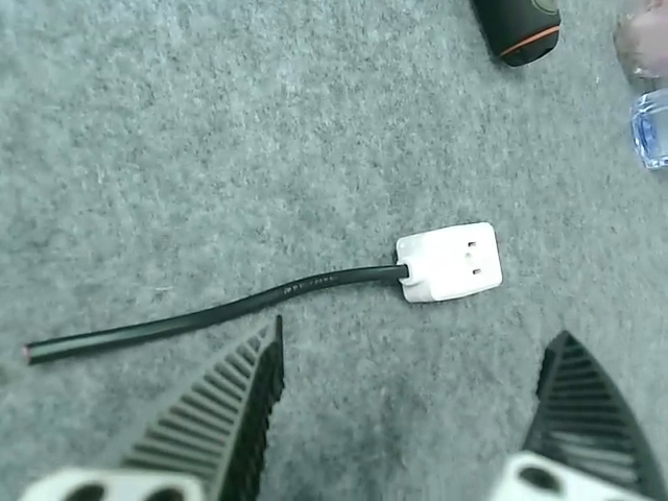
Question: closer to camera: the point at (615, 363) or the point at (283, 474)?
Answer: the point at (283, 474)

Question: what depth is the point at (409, 177) at
Answer: 0.215 meters

Question: 0.2 meters: is the point at (605, 42) farther than that from the camera? (yes/no)
Answer: yes

Question: What depth does the camera see the point at (72, 90) at?
Answer: 0.135 meters

Question: Distance from camera: which is greater, the point at (292, 418) or the point at (487, 158)?
Answer: the point at (487, 158)

Question: Determine the distance from the point at (292, 418) to the point at (487, 158).
Answer: 0.171 meters

